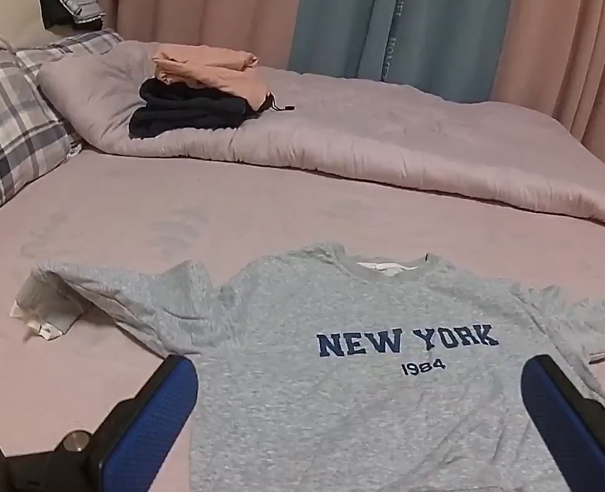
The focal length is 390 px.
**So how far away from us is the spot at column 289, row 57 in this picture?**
141.8 cm

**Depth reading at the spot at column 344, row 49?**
133.5 cm

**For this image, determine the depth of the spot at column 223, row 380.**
33.5 cm

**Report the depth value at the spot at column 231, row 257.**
53.1 cm

